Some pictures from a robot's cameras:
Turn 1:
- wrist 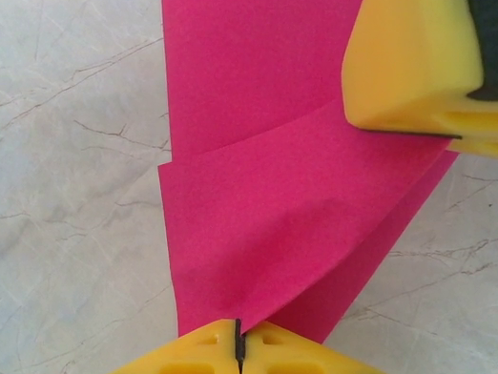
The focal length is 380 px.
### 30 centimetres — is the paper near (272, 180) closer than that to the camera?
yep

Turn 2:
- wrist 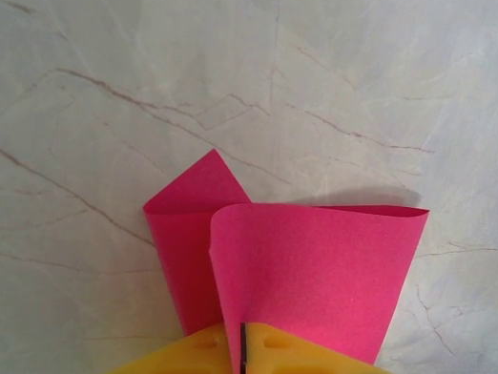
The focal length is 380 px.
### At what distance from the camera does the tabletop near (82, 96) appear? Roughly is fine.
6 centimetres

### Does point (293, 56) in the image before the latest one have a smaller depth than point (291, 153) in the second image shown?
nope

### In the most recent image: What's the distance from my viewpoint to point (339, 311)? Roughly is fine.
10 centimetres

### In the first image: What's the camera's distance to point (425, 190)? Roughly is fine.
10 centimetres

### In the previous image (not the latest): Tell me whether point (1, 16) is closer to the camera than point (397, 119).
nope

